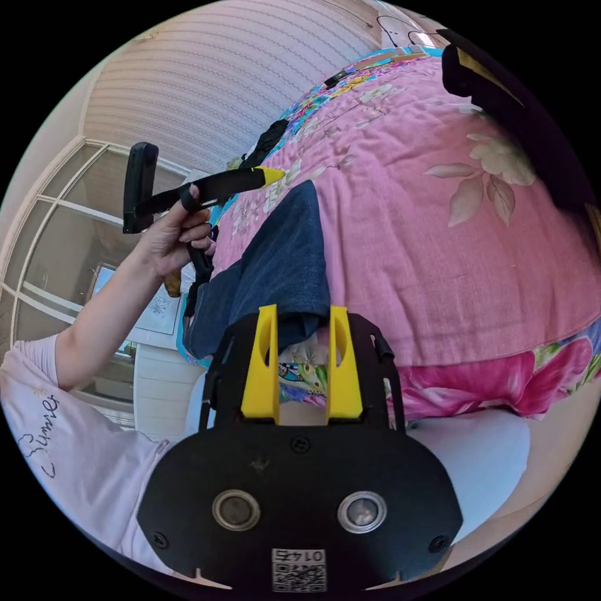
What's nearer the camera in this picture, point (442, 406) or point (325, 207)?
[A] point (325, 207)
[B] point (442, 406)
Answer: B
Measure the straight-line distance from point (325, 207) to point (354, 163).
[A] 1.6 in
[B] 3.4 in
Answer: B
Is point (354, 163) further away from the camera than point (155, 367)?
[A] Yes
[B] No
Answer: B
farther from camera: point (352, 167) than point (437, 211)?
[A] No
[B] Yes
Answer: B
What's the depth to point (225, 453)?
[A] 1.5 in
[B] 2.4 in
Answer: A
